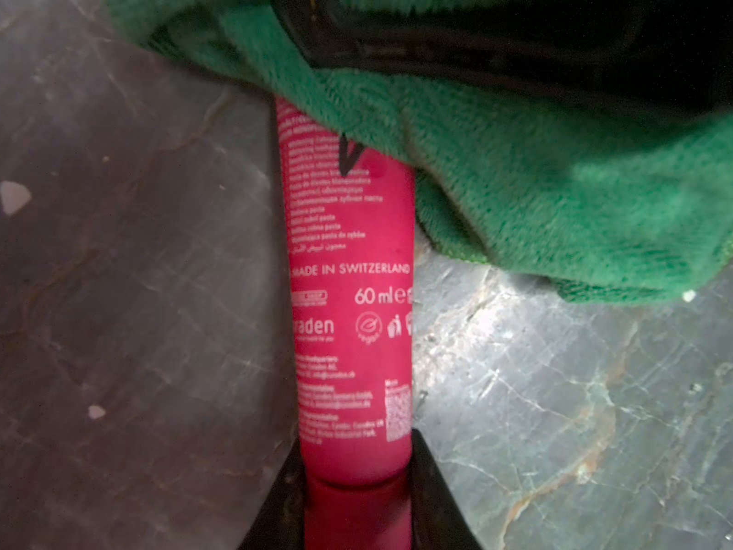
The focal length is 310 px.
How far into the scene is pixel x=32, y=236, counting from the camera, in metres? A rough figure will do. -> 0.09
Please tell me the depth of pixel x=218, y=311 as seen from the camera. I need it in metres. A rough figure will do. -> 0.09
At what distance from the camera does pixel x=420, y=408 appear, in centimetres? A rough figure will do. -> 10
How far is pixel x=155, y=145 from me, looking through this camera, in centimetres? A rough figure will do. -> 9
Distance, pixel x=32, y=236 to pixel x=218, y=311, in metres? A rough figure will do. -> 0.06
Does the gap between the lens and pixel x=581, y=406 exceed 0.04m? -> Yes
